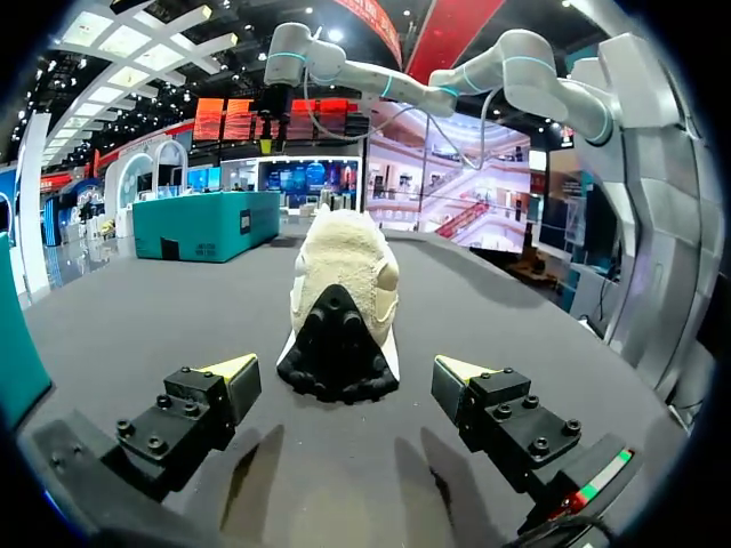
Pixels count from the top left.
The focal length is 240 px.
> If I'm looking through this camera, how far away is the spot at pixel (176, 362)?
15.5 centimeters or so.
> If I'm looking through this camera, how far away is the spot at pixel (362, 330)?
13.1 centimeters or so.
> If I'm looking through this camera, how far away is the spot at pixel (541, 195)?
394.3 centimeters or so.
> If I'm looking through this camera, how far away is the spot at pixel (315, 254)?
13.0 centimeters or so.
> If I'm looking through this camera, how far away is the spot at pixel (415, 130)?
212.2 centimeters or so.
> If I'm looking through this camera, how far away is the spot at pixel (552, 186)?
360.2 centimeters or so.
